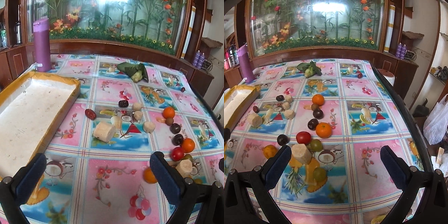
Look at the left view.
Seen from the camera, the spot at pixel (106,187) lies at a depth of 17 centimeters.
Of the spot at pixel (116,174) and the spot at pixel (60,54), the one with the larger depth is the spot at pixel (60,54).
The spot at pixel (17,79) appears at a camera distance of 27 centimeters.
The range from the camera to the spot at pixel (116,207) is 15 centimeters.
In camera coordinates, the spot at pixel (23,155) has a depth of 18 centimeters.
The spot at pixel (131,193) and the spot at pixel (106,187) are 4 centimeters apart.
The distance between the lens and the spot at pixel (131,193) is 17 centimeters.
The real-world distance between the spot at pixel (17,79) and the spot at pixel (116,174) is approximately 35 centimeters.
